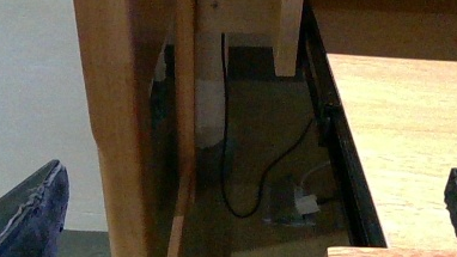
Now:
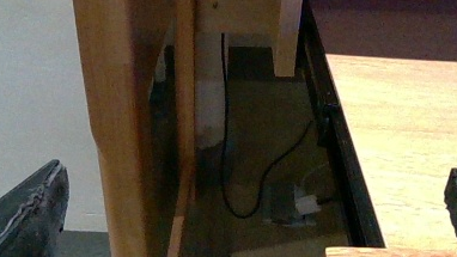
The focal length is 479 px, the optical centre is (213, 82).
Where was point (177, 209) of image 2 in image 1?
[177, 209]
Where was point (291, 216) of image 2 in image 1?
[291, 216]
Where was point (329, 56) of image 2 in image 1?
[330, 56]
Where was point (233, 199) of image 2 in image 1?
[233, 198]
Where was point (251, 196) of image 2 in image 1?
[251, 196]
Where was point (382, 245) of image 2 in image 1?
[383, 245]
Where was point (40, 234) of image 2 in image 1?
on the gripper
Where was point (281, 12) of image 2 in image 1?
[282, 11]
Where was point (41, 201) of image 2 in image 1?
on the gripper
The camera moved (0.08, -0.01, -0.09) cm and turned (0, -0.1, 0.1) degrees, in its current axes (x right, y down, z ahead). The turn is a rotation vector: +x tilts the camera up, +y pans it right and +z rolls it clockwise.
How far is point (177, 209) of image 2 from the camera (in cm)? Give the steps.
In image 1: (177, 209)
Lens distortion: small
With the camera's turn undone = (177, 209) rotated by (0, 0.1, -0.1) degrees = (178, 209)
Disparity in x = 178 - 177 = 1 px, too small to triangulate
Estimated depth ≈ 90.0 cm
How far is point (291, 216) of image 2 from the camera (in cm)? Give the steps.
In image 1: (291, 216)
Lens distortion: small
With the camera's turn undone = (291, 216) rotated by (0, 0.1, -0.1) degrees = (292, 216)
Disparity in x = 292 - 291 = 1 px, too small to triangulate
Estimated depth ≈ 99.3 cm
